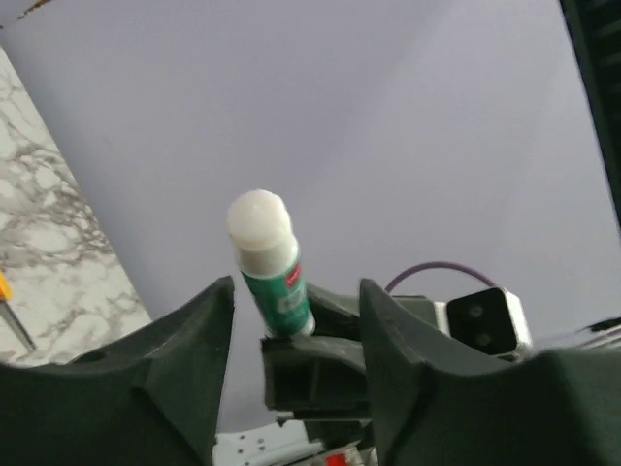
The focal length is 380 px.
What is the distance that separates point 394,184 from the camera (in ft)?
2.450

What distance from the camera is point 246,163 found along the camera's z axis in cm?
74.8

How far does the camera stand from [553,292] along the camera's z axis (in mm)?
780

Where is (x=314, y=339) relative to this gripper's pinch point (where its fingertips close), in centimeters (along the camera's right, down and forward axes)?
(0.7, 2.4, 1.3)

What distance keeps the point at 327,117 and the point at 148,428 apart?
2.321 feet

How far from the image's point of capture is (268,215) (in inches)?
3.91

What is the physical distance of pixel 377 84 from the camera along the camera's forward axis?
2.319 ft

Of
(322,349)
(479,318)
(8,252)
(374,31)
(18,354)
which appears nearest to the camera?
(322,349)

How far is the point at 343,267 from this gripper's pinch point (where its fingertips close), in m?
0.646

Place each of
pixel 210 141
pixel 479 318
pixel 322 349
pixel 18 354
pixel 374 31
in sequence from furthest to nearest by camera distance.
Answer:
pixel 210 141
pixel 374 31
pixel 18 354
pixel 479 318
pixel 322 349

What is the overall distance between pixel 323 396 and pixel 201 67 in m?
0.690

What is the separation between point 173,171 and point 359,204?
0.376 m

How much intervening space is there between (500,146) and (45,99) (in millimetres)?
877

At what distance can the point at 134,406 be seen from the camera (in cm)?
6.6

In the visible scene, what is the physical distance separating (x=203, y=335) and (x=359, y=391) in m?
0.124

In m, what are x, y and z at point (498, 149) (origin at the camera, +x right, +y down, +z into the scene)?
(0.350, -0.168, 0.717)

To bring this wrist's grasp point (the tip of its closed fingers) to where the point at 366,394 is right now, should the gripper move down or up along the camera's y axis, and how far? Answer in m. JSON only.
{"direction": "down", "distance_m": 0.065}

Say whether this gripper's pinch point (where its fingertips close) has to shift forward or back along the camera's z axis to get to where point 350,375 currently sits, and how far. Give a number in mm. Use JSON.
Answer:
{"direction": "forward", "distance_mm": 49}

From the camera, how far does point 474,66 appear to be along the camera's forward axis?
68.6 centimetres

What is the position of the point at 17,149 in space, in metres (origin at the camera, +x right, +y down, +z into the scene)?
(-0.485, -0.144, 0.617)

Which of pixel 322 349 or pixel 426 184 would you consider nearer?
pixel 322 349

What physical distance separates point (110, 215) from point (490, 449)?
2.777ft

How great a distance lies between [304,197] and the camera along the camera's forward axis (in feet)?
2.491

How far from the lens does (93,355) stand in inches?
2.96

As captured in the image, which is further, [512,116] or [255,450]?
[512,116]

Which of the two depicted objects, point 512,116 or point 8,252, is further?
point 512,116

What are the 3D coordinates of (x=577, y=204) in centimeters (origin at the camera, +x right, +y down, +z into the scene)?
(51.3, -6.5, 73.1)
